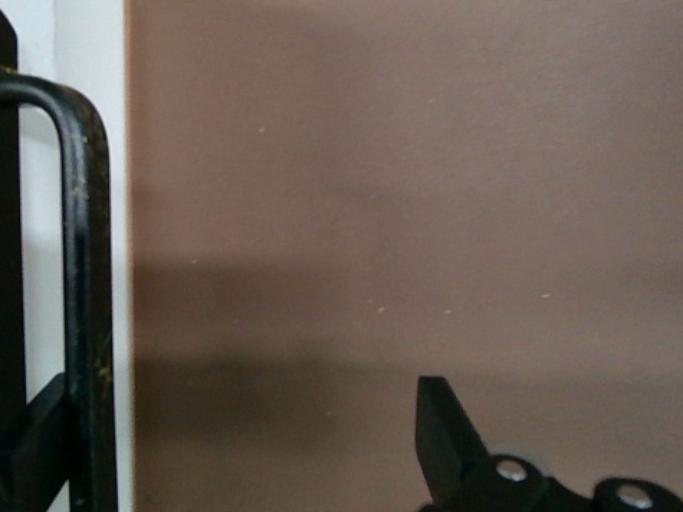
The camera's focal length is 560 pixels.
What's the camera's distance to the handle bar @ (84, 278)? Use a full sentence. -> Relative to the camera, the handle bar @ (84, 278) sits at a depth of 12.4 cm.
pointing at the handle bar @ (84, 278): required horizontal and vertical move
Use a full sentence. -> The alignment correction needed for the handle bar @ (84, 278) in the gripper's own frame is 3.5 cm left and 4.8 cm up.
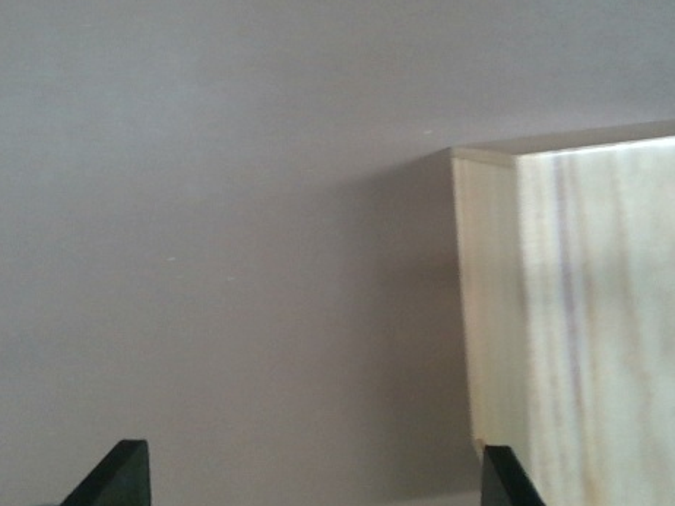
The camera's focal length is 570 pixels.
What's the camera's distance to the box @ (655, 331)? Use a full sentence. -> Relative to the camera, the box @ (655, 331) sits at a depth of 42.0 cm.
